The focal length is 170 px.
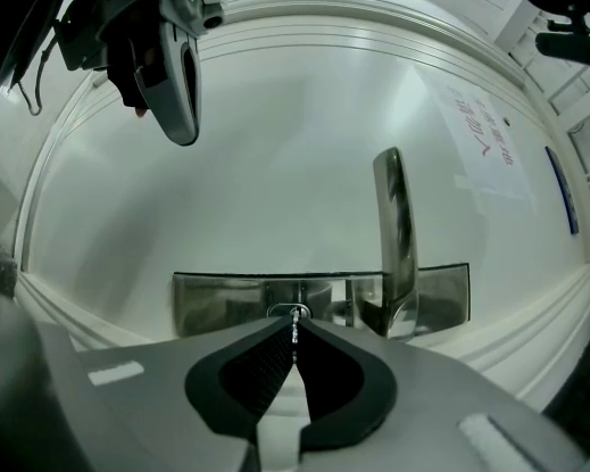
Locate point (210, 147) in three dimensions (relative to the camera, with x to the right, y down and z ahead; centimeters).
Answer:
(-11.0, -11.4, 19.6)

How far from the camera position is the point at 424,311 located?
0.471ft

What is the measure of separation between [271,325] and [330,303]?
2.76 inches

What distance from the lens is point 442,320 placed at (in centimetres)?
13.9

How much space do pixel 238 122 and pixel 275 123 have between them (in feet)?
0.173

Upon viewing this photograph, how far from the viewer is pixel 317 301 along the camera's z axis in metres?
0.149

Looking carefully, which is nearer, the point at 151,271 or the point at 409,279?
the point at 409,279

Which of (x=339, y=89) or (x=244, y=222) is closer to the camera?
(x=244, y=222)

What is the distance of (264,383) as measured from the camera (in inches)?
3.05

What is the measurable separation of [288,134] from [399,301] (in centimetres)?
20.7

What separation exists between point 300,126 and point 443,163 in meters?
0.199

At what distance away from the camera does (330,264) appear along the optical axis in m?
0.163

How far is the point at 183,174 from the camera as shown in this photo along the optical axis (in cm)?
19.2

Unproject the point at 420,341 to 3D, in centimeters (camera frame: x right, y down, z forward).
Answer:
(12.9, 11.2, 13.7)

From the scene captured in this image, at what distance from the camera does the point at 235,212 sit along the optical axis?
0.585 ft

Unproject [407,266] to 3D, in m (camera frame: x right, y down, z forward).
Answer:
(0.070, 0.019, 0.093)

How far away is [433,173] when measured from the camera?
17.2 cm

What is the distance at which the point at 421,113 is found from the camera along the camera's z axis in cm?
18.9

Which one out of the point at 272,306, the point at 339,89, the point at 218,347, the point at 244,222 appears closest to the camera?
the point at 218,347

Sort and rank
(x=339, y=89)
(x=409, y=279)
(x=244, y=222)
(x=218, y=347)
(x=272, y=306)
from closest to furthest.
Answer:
1. (x=218, y=347)
2. (x=409, y=279)
3. (x=272, y=306)
4. (x=244, y=222)
5. (x=339, y=89)

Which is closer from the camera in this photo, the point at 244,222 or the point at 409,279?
the point at 409,279

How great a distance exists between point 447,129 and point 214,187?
0.348m

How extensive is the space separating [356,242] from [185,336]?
206mm
